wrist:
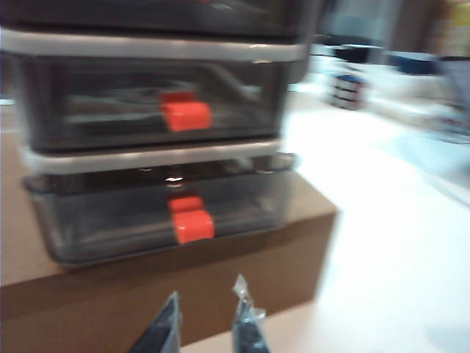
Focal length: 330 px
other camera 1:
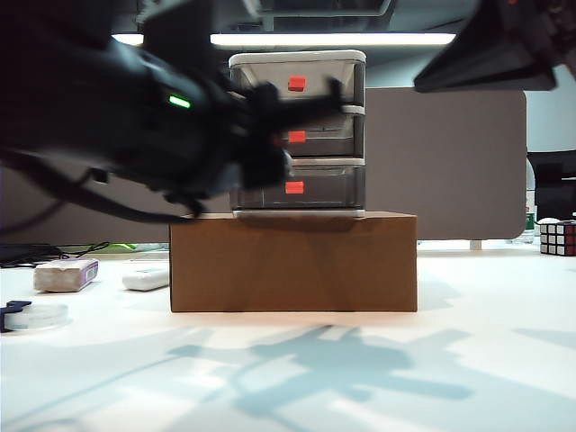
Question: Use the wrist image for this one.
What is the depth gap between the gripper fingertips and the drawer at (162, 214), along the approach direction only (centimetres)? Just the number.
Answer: 8.5

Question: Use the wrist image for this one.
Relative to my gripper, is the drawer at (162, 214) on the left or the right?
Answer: left

